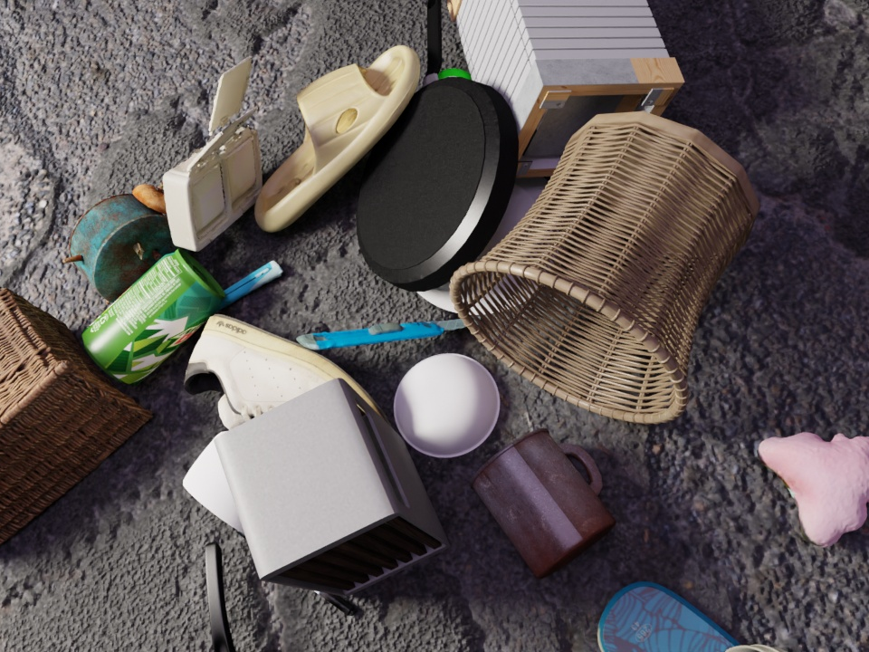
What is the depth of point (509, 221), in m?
0.893
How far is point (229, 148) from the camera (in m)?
0.864
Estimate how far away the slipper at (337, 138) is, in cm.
91.1
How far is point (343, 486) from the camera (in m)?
0.666
